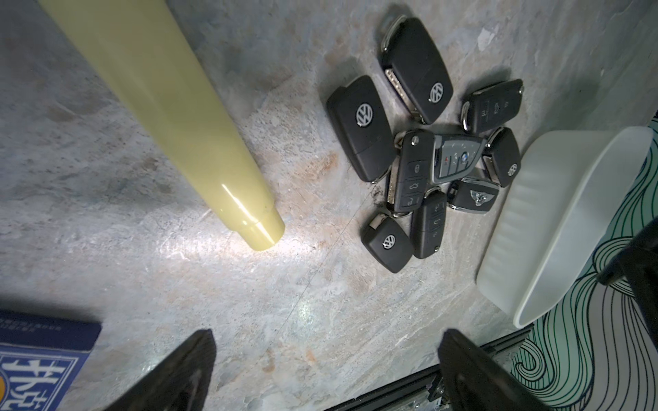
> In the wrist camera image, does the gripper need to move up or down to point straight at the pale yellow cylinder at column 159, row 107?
The answer is up.
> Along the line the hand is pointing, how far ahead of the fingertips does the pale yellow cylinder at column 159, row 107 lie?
Something like 1.2 inches.
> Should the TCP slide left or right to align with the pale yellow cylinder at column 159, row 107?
Looks like left.
